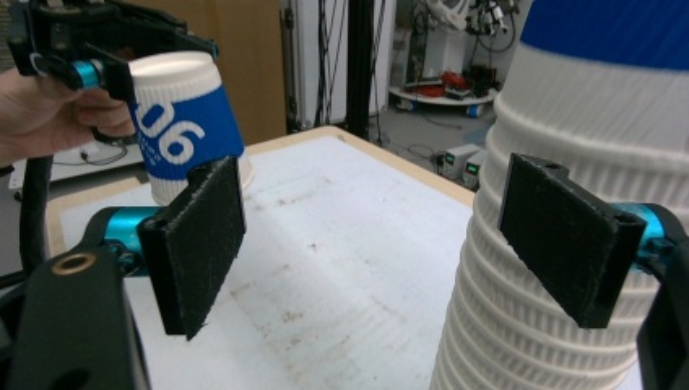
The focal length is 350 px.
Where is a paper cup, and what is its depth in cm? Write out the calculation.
Position in the image: (181, 109)
Opposite edges: (138, 136), (231, 112)
Apparent size = sqrt((231 - 138)^2 + (136 - 112)^2) = 96 px
Physical size ≈ 6.0 cm
Distance = focal length * physical size / apparent size = 350 * 6.0 / 96 = 21.9 cm
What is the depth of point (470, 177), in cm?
192.2
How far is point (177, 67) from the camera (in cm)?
21.5
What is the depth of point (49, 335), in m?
0.048
